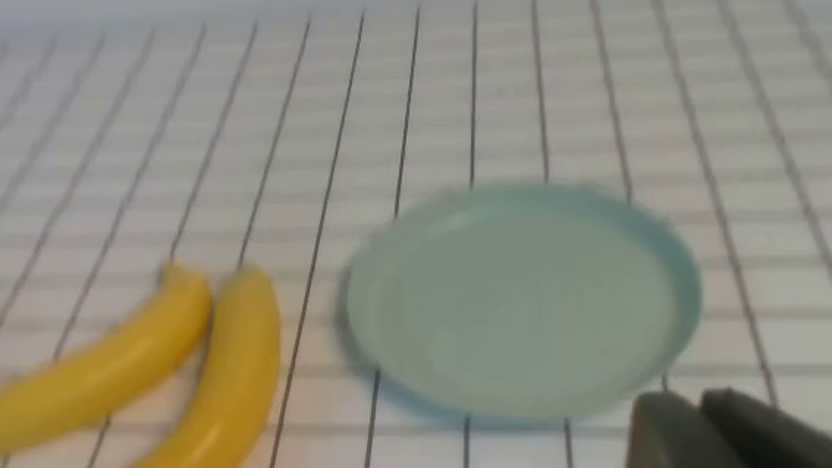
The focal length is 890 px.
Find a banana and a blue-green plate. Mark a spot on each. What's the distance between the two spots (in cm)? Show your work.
Banana: at (79, 388), depth ≈ 46.6 cm
Blue-green plate: at (506, 300), depth ≈ 49.5 cm
Gap in the image plane ≈ 23.2 cm
Depth gap = 49.5 - 46.6 = 2.9 cm
Straight-line distance = √(gap in the image plane² + depth gap²) = √(23.2² + 2.9²) = 23.4 cm
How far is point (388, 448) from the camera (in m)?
0.44
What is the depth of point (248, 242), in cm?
57.6
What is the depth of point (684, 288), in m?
0.47
